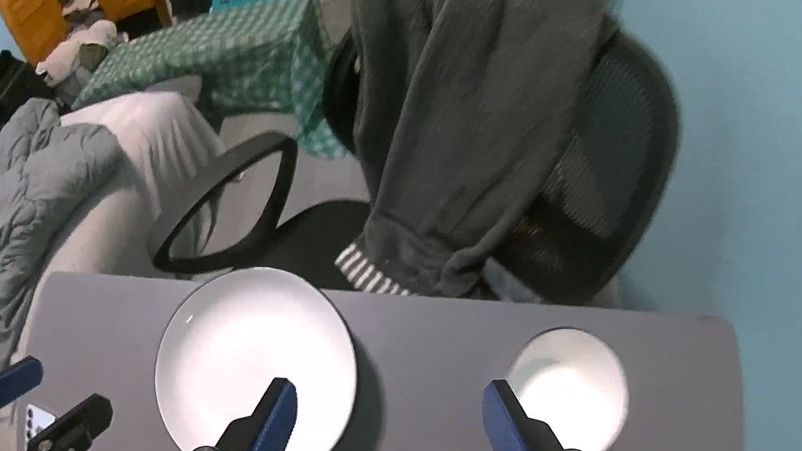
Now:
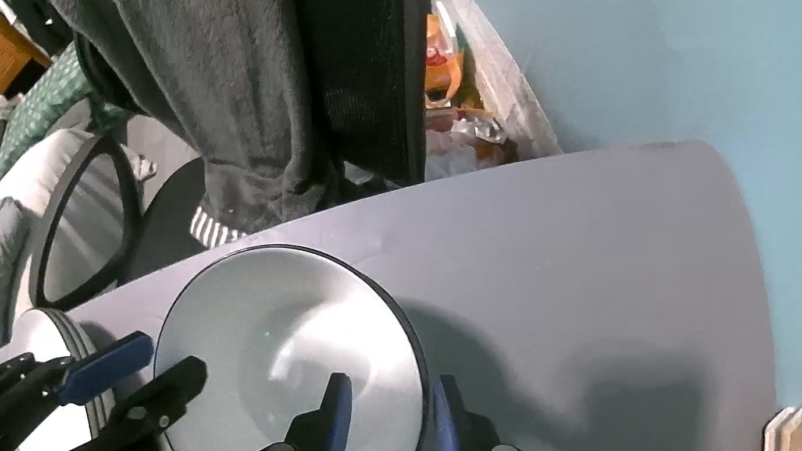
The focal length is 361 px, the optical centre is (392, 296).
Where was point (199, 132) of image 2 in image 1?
[395, 188]
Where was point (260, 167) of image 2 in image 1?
[431, 239]
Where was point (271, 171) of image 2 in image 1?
[439, 246]
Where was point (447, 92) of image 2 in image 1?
hidden
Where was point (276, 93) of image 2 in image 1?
[502, 203]
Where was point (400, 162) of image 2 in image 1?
[566, 291]
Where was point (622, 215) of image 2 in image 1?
[688, 363]
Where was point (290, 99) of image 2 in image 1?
[510, 213]
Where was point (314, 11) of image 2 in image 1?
[572, 172]
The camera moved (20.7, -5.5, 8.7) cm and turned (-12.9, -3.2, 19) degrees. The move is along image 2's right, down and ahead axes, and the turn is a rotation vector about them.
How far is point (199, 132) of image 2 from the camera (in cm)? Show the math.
In image 1: (395, 188)
Lens distortion: too large to triangulate
Depth ≈ 37.6 cm
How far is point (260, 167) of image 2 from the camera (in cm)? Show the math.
In image 1: (431, 239)
Lens distortion: too large to triangulate
Depth ≈ 41.2 cm
